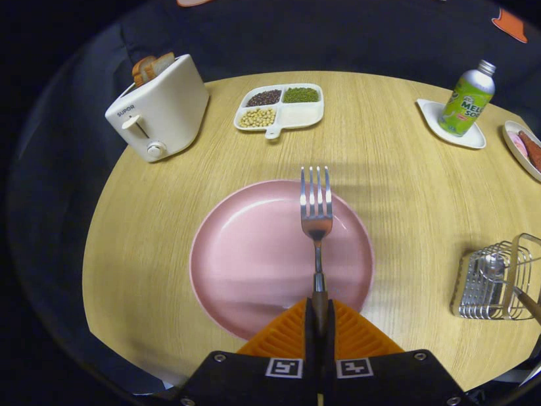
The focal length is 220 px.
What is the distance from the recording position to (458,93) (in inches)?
8.04

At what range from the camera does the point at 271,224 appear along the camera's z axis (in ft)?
0.875

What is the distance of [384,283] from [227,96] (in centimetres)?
54.7

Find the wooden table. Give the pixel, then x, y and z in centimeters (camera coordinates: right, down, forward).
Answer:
(414, 187), at (19.7, -2.9, 25.1)

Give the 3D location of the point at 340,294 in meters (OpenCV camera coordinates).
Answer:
(0.071, 0.113, 0.203)

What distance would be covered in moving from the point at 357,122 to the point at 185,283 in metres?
0.402

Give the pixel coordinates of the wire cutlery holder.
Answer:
(503,279)

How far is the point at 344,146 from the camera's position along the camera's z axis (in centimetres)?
31.2

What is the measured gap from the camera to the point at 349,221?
0.761 feet

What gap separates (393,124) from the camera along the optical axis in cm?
31.7

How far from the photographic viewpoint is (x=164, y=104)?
0.277 m

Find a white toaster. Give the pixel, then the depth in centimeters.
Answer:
(161,111), 28.2 centimeters

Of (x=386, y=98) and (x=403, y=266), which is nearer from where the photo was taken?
(x=403, y=266)

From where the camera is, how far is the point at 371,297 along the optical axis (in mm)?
202

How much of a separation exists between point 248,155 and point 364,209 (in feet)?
0.675

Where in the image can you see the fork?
(316,216)

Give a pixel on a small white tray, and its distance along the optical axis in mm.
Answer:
[469, 140], 258 mm

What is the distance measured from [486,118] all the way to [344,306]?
583mm

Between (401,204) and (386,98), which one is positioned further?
(386,98)

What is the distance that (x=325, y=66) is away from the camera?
506 millimetres

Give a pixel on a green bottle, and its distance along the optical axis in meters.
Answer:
(468, 98), 0.190 meters

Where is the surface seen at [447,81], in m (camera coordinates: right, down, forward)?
(0.493, -0.453, 0.380)
